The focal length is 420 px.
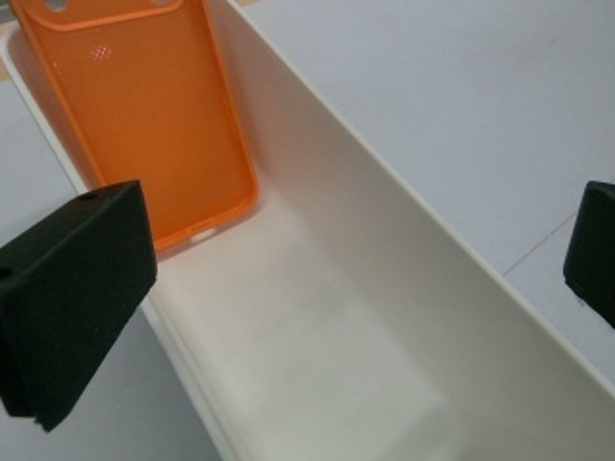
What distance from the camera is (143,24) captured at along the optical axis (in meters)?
0.19

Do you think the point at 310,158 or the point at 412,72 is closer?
the point at 310,158

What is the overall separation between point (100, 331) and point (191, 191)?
15.8 centimetres

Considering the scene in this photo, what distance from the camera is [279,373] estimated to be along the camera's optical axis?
0.20 meters

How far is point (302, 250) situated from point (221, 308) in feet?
0.17

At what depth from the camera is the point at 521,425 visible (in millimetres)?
151

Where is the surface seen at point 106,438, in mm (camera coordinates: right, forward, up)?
(-85, 181, -89)

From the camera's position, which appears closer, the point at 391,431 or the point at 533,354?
the point at 533,354

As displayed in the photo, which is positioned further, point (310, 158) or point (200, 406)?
point (310, 158)

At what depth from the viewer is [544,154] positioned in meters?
0.29

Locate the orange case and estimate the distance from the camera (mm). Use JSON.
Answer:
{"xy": [160, 116], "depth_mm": 204}

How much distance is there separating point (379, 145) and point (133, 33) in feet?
0.52

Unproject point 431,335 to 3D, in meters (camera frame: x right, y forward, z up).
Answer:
(0.055, 0.182, -0.047)

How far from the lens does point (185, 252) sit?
0.23m

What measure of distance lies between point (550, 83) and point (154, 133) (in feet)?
1.02

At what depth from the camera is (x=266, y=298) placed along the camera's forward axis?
0.709ft

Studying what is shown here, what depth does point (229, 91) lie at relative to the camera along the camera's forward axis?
21.1cm

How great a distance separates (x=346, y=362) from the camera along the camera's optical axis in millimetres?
201
